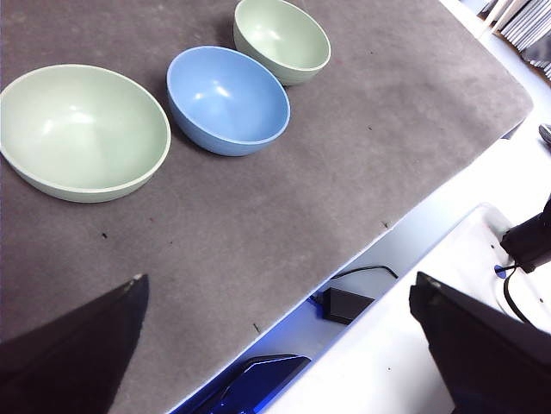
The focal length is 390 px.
The breadth of the blue bowl @ (225, 98) is about 0.138 m.
The blue bowl @ (225, 98) sits 0.478 m from the camera.
